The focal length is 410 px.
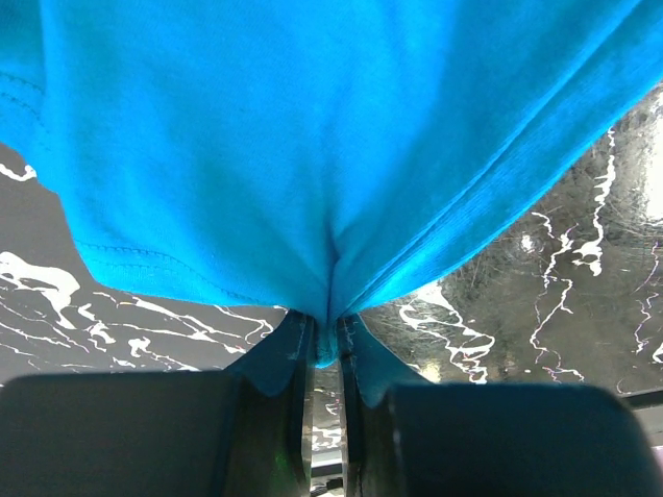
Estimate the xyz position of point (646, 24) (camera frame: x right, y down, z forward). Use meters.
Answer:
(0.074, -0.053, 0.095)

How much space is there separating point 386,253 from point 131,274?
82 millimetres

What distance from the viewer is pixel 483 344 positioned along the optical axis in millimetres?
224

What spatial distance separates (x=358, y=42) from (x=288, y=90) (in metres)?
0.021

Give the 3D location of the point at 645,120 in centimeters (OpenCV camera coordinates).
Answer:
(9.3, -3.8, 11.9)

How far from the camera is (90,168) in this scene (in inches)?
4.38

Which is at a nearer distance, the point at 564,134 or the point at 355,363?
the point at 355,363

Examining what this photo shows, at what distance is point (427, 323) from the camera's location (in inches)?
8.05

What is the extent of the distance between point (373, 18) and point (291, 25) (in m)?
0.019

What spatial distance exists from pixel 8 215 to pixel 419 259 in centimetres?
14.0

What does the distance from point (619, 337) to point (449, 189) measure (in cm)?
18.2

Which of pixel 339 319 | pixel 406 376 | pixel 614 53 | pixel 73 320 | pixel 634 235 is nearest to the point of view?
pixel 406 376

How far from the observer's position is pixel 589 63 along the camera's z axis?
100 millimetres

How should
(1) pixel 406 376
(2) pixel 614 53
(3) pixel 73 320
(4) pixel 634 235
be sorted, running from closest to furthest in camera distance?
(1) pixel 406 376 → (2) pixel 614 53 → (4) pixel 634 235 → (3) pixel 73 320

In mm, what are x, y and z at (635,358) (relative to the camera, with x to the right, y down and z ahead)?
(187, 68, 246)

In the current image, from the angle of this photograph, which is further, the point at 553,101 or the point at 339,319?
the point at 339,319

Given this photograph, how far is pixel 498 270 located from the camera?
17.3 cm

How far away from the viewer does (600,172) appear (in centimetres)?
13.4

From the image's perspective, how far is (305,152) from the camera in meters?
0.114

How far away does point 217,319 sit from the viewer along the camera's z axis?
0.640 ft

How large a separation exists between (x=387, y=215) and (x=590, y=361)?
0.206m

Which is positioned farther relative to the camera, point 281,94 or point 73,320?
point 73,320

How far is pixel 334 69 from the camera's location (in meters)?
0.102
